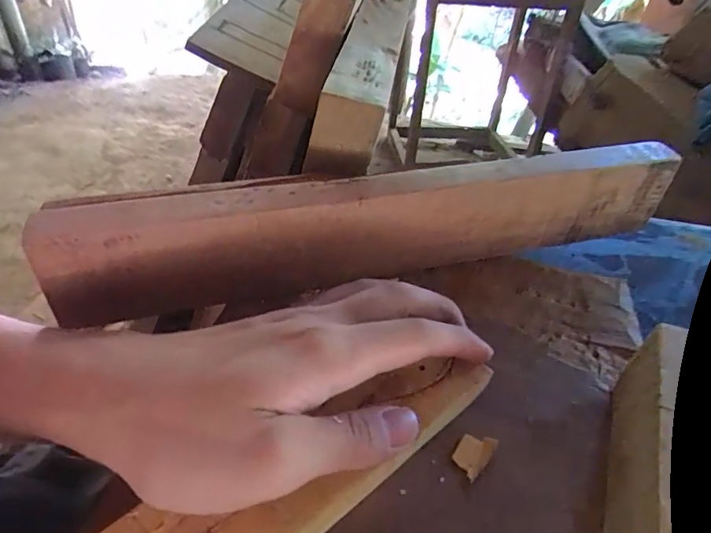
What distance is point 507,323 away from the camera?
0.27 meters

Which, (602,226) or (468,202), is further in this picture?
(602,226)

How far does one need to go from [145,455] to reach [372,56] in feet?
0.86

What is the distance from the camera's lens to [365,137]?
281 mm

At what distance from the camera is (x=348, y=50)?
1.039 ft

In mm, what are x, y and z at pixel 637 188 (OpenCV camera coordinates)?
(170, -47, 304)

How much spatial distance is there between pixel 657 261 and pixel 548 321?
14.3 cm

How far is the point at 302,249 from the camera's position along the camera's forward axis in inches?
9.94

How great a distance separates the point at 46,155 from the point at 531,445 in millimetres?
1948

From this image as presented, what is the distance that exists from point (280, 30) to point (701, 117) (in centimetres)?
78.0

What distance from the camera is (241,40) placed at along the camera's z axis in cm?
57.5

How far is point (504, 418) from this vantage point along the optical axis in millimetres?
226

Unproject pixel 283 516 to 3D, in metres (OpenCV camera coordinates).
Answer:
(-0.025, 0.086, 0.172)

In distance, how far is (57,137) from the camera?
1868 mm

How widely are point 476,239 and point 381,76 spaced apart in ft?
0.37

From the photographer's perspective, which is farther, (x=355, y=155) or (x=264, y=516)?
(x=355, y=155)

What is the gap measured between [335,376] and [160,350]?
66 mm

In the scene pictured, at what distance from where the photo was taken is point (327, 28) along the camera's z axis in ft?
1.11

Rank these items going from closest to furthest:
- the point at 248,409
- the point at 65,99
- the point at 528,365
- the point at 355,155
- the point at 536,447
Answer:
1. the point at 248,409
2. the point at 536,447
3. the point at 528,365
4. the point at 355,155
5. the point at 65,99

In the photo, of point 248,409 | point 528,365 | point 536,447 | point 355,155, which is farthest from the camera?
point 355,155

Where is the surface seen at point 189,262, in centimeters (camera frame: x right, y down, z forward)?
(-7.9, -0.2, 24.0)

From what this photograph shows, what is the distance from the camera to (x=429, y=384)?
218 mm

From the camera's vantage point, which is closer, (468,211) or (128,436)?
(128,436)
